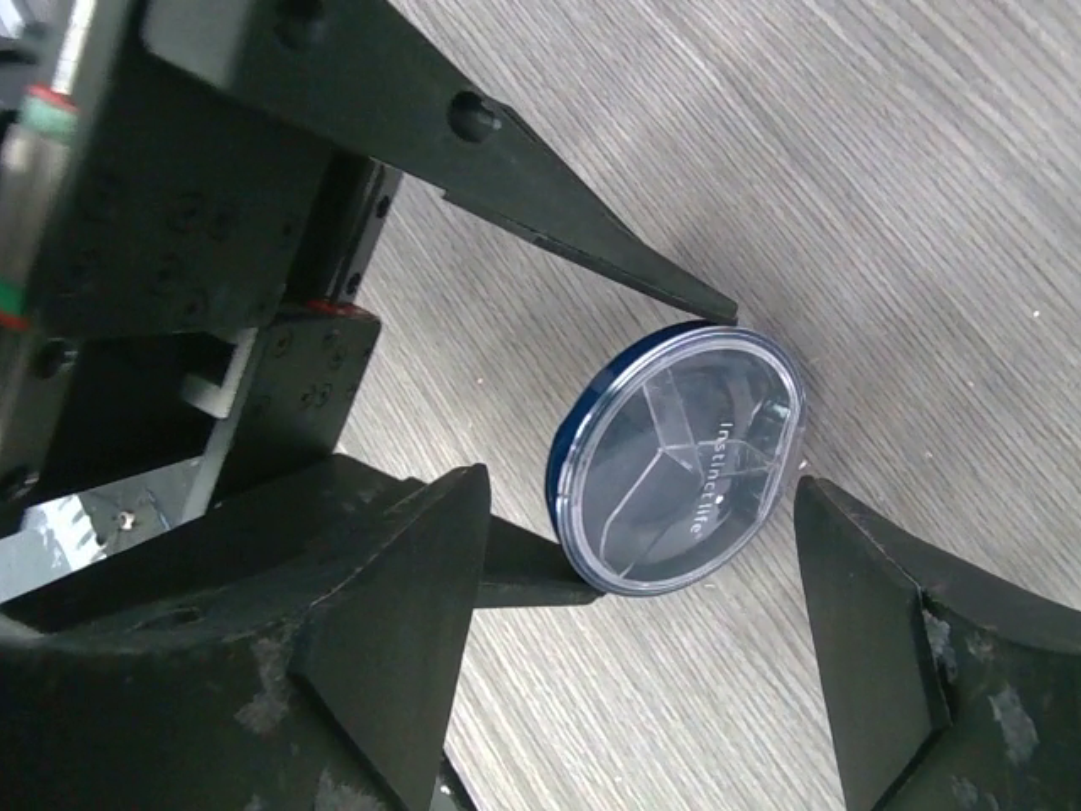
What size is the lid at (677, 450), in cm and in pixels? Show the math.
Real span ≈ 7.2 cm
Edges: (591, 581), (756, 332)
Span in the image = √((756 − 591)² + (581 − 332)²) = 299 px
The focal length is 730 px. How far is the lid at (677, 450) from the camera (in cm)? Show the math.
Distance = focal length × real span ÷ span in the image = 730 × 7.2 ÷ 299 = 17.6 cm
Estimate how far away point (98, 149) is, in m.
0.088
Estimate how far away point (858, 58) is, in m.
0.220
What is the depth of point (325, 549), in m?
0.101
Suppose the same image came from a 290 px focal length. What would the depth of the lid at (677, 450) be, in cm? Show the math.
Distance = focal length × real span ÷ span in the image = 290 × 7.2 ÷ 299 = 7.0 cm
